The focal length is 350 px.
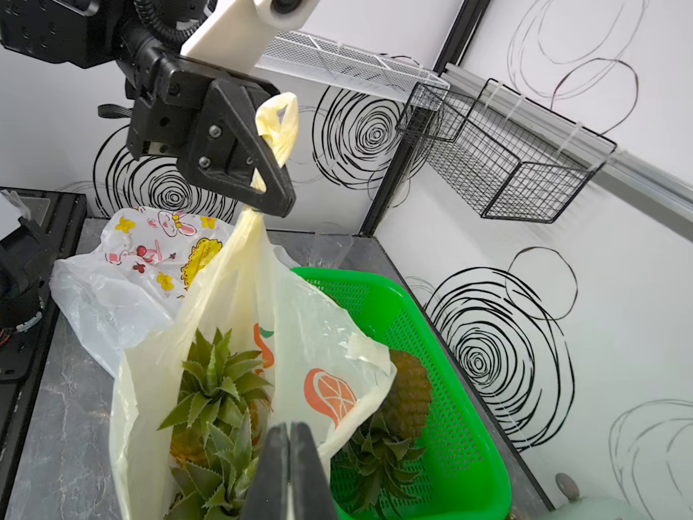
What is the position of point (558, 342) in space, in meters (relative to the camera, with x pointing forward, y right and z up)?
(0.647, 0.337, -0.124)

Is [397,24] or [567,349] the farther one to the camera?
[397,24]

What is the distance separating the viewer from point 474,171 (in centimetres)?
73.9

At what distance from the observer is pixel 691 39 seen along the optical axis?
51.4 cm

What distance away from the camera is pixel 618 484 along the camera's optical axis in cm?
57.9

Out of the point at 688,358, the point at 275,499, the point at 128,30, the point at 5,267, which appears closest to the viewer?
the point at 275,499

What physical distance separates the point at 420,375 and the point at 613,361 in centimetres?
27.8

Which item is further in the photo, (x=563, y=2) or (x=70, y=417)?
(x=563, y=2)

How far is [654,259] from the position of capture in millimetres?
549

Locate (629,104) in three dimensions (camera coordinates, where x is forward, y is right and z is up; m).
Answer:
(0.565, 0.395, 0.209)

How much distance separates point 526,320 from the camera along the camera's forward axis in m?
0.69

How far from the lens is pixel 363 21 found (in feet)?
2.23

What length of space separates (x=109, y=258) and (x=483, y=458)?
59.7cm

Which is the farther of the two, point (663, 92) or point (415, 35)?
point (415, 35)

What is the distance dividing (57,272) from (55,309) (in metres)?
0.08

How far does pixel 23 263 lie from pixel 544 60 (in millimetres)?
860

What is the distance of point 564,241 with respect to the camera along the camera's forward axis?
2.105 feet

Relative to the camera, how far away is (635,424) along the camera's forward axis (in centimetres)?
56.7

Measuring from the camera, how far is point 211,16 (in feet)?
0.61

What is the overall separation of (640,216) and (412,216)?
1.471 ft

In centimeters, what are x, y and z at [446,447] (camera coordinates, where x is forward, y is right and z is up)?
(55.0, 13.8, -25.2)

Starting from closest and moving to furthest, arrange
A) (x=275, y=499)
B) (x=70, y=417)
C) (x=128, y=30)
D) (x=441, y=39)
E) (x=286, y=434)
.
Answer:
(x=275, y=499) < (x=286, y=434) < (x=128, y=30) < (x=70, y=417) < (x=441, y=39)

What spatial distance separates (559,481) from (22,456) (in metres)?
0.61
